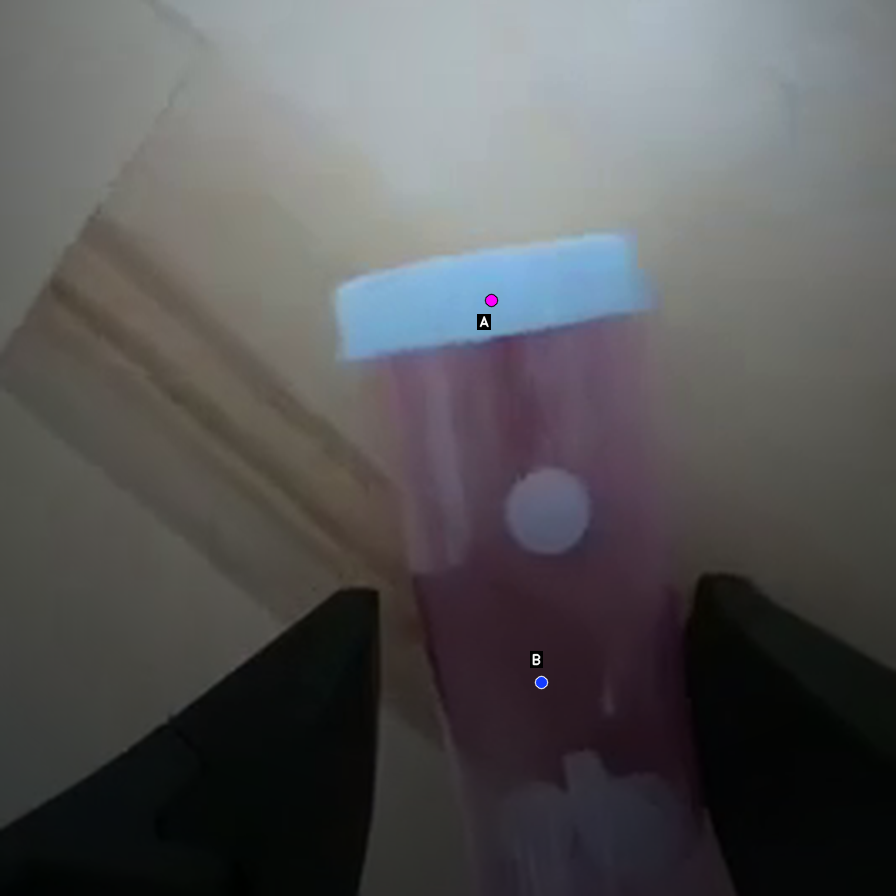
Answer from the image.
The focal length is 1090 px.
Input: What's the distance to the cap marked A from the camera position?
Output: From the viewpoint of this photo, the cap marked A is 9.0cm away.
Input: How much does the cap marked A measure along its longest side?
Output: The real-world length of the cap marked A comes to approximately 2.6cm.
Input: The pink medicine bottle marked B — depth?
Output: The distance between the camera and the pink medicine bottle marked B comes out to 9.6cm.
